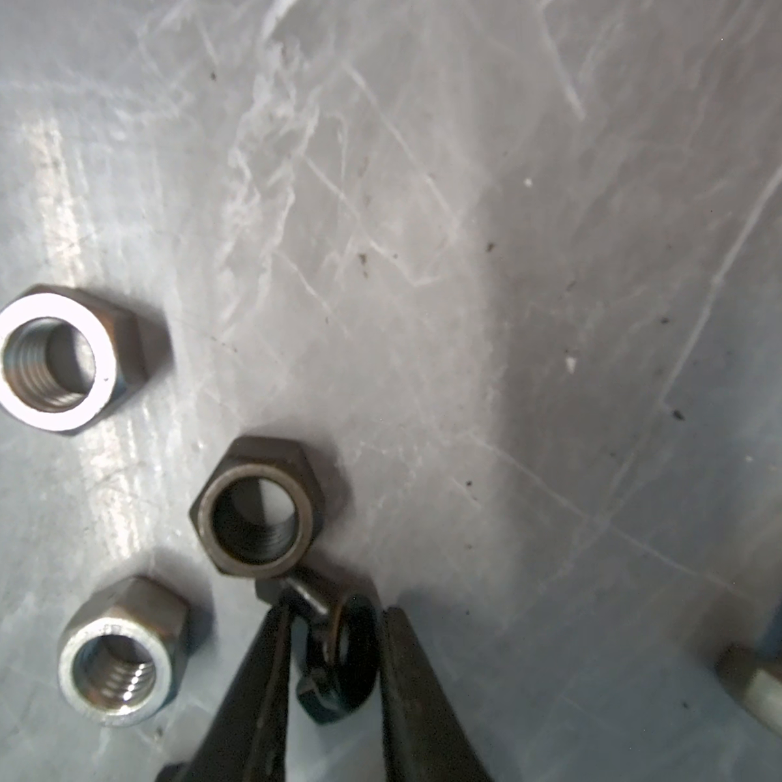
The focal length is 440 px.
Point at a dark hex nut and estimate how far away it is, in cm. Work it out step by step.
Location: (255, 541)
Edges: (210, 476), (313, 540)
Size in pixels = √((313 − 210)² + (540 − 476)²) = 121 px
Physical size ≈ 2.3 cm
Depth = focal length × physical size / size in pixels = 440 × 2.3 / 121 = 8.4 cm
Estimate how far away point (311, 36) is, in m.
0.08
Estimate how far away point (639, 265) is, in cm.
9.1
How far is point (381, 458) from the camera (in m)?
0.10
